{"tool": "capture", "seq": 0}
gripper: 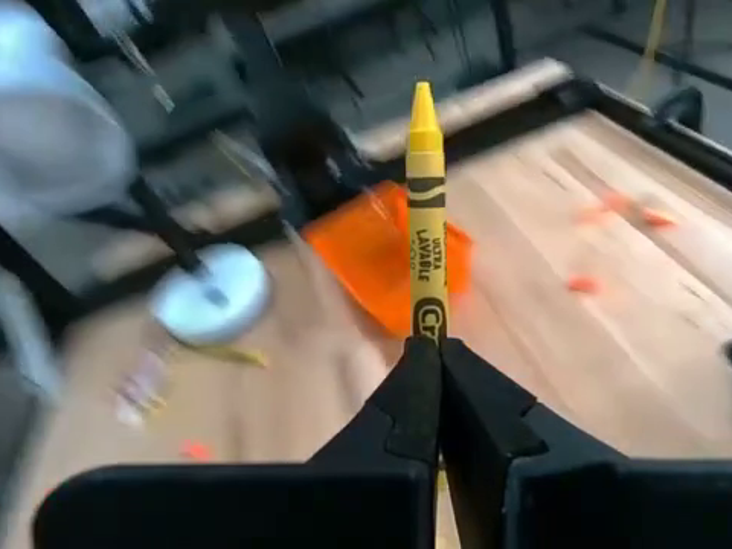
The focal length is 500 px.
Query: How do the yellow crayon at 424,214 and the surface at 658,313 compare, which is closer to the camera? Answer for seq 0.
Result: The yellow crayon at 424,214.
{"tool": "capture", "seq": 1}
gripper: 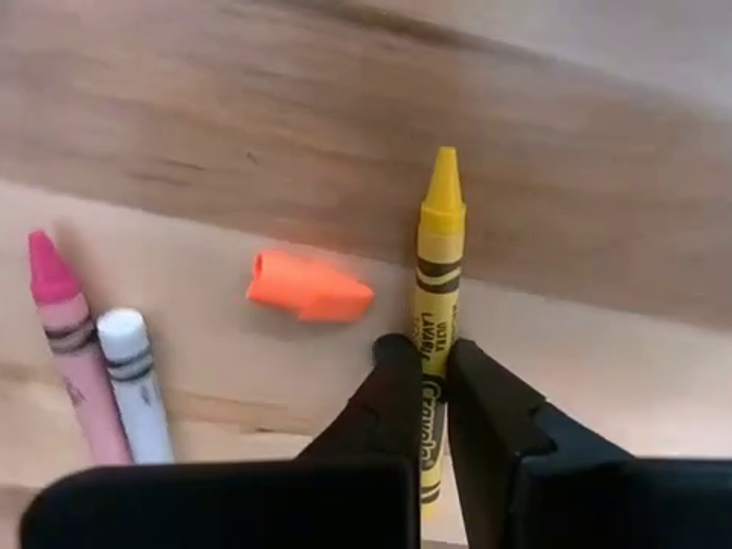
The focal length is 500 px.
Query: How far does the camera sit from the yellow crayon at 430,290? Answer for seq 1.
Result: 9.8 centimetres.
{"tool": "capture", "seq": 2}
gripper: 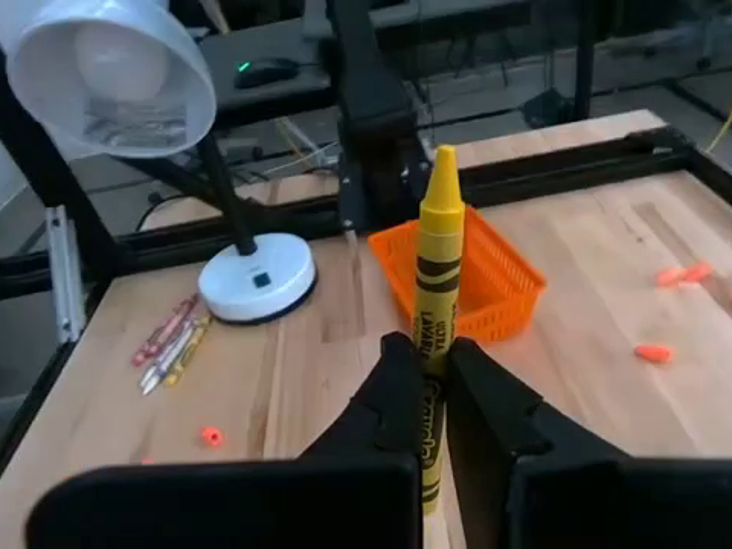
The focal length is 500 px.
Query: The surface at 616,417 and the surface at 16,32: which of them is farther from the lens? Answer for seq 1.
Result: The surface at 616,417.
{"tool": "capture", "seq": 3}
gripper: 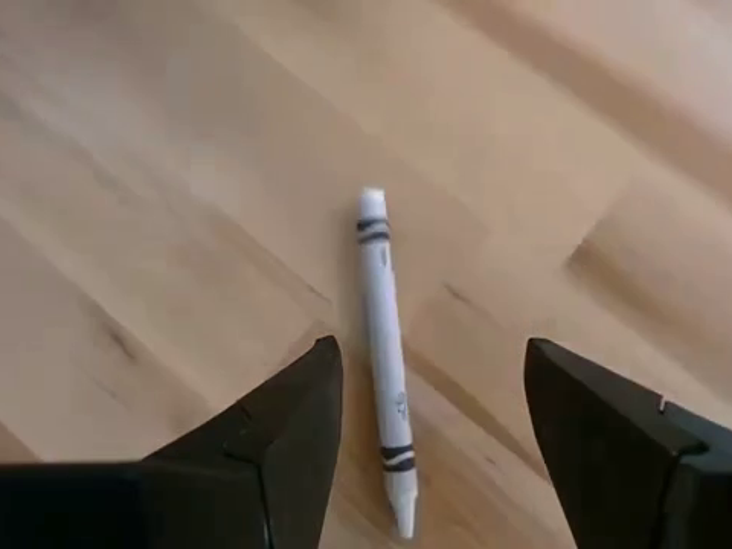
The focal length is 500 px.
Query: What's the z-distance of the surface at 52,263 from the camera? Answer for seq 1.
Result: 10.0 centimetres.
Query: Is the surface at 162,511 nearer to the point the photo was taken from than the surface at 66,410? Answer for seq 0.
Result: Yes.
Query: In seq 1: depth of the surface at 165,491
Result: 3.5 centimetres.
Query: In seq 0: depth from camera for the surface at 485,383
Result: 7.9 centimetres.
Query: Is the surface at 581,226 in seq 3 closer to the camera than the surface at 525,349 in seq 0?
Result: Yes.
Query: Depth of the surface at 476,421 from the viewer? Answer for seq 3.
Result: 13.5 centimetres.
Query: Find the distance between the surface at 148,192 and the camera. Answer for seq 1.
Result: 9.6 centimetres.
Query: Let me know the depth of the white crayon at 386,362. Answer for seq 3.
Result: 13.6 centimetres.
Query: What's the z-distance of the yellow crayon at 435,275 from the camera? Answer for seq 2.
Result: 9.5 centimetres.
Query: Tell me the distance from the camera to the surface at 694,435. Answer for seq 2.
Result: 32.9 centimetres.
